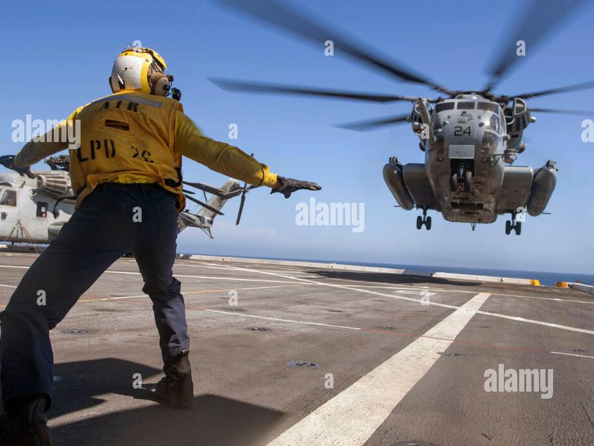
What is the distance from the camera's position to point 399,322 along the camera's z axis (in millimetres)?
8739

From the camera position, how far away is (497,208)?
74.2 ft

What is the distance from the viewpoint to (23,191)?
2592cm

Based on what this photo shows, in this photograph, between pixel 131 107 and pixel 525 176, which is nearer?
pixel 131 107

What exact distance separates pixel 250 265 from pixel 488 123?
59.3 feet

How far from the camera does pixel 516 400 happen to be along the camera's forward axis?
4.12 metres

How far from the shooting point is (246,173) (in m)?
3.24

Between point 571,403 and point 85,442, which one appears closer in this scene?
point 85,442

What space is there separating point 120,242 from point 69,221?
31 cm

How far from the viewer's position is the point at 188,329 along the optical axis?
22.1 feet

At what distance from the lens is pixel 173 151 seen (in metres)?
3.34

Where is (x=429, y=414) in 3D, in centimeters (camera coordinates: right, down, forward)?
(99, 142, 357)

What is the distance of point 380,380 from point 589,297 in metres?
21.1

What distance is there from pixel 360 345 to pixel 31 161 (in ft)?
13.7

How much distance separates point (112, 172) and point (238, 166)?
755 mm

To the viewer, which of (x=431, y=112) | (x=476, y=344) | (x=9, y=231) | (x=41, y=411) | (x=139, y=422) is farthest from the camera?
(x=9, y=231)

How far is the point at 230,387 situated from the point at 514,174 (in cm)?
1910

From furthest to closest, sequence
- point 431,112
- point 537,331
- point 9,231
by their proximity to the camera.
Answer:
point 9,231 → point 431,112 → point 537,331

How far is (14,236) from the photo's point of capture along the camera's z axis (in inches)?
999

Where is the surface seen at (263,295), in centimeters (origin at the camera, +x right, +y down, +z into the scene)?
(-82, 178, 1221)

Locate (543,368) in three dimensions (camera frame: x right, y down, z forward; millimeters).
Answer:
(2821, 1669, 5465)

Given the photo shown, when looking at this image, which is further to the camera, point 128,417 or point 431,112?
point 431,112

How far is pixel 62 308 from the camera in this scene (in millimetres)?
2844
